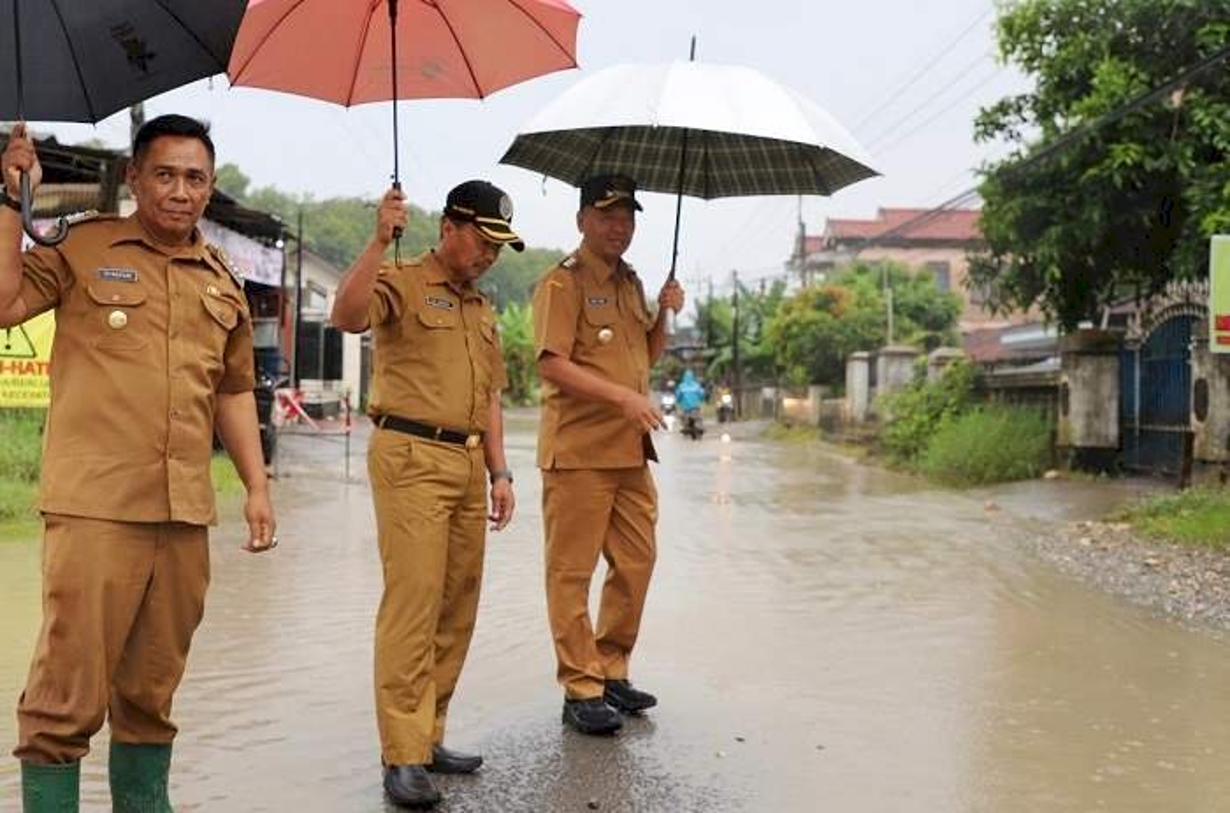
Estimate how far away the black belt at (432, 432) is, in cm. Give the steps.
Endpoints: (371, 419), (479, 444)
True span ≈ 33.1 cm
Span in pixels = √((479 - 371)² + (444 - 419)²) = 111 px
Focal length ≈ 1270 px
Depth = focal length × true span / span in pixels = 1270 × 33.1 / 111 = 378.7 cm
